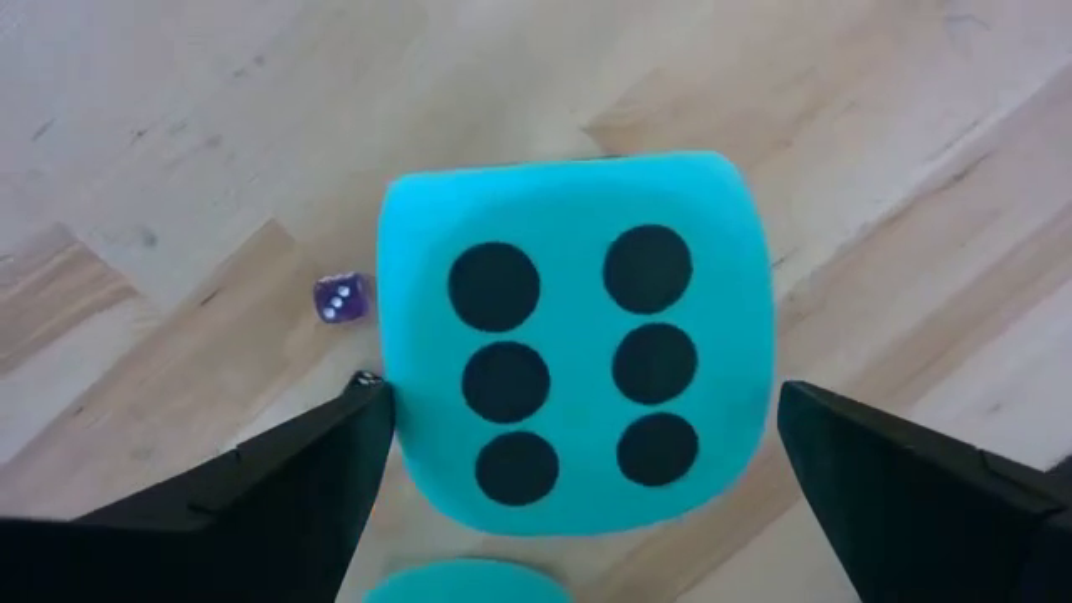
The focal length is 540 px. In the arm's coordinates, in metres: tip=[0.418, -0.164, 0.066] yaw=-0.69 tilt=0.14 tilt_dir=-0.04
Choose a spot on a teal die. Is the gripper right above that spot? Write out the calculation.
Teal die: at (573, 342)
Where the gripper would land: (590, 400)
Offset right in the image: about -0.004 m
Offset up in the image: about 0.012 m
Image right, in the arm's axes = (cos(yaw), sin(yaw)) = (cos(-0.69), sin(-0.69)) = (0.771, -0.637)
Image up, in the arm's axes = (-sin(yaw), cos(yaw)) = (0.637, 0.771)
Move = offset right * image right + offset up * image up = -0.004 * (0.771, -0.637) + 0.012 * (0.637, 0.771) = (0.005, 0.012) m
Target = tip + move = (0.418, -0.164) + (0.005, 0.012) = (0.423, -0.152) m
Distance to move = sqrt(0.005^2 + 0.012^2) = 0.013 m
Lined up (within 0.02 m)? 0.013 < 0.02, so yes
